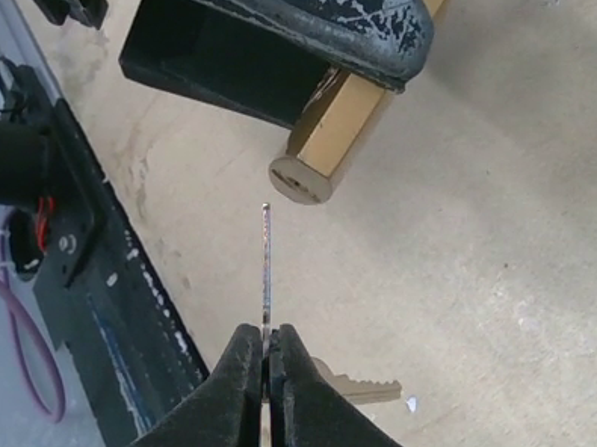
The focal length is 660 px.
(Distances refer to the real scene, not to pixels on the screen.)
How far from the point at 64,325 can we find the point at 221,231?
18.8 centimetres

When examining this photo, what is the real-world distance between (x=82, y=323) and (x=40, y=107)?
17.8cm

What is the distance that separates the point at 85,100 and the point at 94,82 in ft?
0.058

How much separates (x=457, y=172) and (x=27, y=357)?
1.336 ft

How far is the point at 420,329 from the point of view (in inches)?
10.06

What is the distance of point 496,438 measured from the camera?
23.0cm

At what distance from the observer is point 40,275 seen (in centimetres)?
50.5

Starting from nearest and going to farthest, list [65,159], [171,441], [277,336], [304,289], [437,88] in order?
[171,441]
[277,336]
[437,88]
[304,289]
[65,159]

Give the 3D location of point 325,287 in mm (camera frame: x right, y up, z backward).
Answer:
(12, -29, -294)

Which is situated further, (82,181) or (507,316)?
(82,181)

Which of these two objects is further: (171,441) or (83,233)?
(83,233)

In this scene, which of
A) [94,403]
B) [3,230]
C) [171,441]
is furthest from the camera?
[3,230]

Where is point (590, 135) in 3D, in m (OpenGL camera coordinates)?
(0.093, 0.028, -0.215)

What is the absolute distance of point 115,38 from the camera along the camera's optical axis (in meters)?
0.450

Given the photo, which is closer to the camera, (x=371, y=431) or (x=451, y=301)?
(x=371, y=431)

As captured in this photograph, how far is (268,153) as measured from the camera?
32.8 cm

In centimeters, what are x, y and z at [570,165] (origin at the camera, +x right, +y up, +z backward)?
(8.8, 1.9, -21.8)

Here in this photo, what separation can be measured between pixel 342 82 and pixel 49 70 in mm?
448

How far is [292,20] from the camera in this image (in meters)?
0.131

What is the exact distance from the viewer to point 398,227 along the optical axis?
0.267 metres

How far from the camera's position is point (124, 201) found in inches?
16.97

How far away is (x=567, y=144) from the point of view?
0.220 meters

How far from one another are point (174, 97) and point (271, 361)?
0.302 meters
